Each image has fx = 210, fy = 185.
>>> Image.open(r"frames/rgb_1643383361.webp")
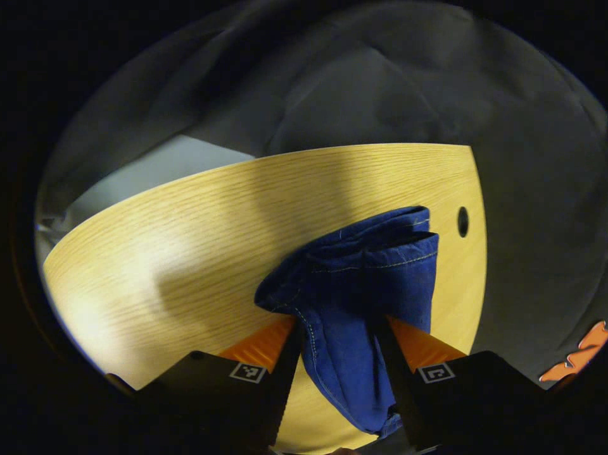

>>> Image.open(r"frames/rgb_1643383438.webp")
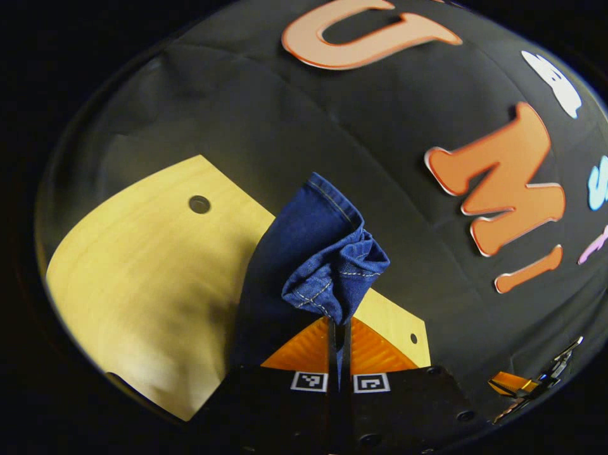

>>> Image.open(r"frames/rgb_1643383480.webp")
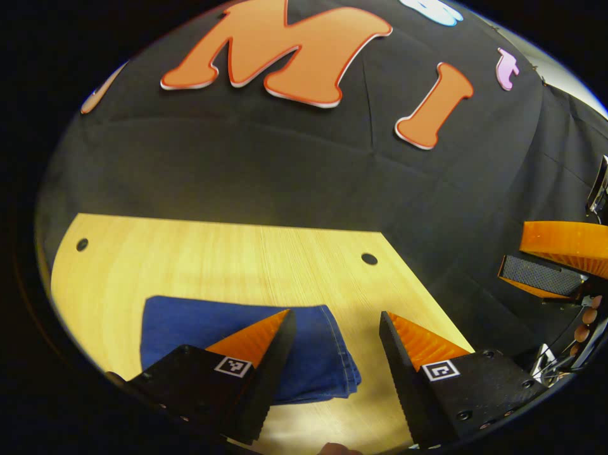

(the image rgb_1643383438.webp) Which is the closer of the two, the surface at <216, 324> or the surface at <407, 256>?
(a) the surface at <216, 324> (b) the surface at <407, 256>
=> (a)
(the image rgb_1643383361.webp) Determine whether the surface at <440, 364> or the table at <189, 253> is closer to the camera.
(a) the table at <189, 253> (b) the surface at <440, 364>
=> (b)
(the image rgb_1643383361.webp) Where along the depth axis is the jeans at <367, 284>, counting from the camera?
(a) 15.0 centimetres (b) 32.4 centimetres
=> (a)
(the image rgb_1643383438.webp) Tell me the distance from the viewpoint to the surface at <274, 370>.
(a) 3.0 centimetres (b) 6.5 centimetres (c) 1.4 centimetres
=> (b)
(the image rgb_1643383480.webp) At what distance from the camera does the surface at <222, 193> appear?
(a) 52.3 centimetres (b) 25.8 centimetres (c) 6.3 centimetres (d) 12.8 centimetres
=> (a)
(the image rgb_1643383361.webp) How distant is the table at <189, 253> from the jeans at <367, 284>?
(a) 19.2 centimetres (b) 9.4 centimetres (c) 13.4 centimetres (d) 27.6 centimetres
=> (c)
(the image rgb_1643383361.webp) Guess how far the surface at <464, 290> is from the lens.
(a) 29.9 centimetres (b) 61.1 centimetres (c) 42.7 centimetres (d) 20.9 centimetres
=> (a)
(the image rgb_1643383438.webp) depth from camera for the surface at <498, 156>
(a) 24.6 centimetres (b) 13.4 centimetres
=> (a)
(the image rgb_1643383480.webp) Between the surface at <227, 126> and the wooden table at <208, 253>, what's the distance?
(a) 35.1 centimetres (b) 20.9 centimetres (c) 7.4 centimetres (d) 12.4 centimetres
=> (a)
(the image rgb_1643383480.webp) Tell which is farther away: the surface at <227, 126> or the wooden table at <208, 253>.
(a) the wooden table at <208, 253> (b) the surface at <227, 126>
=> (a)
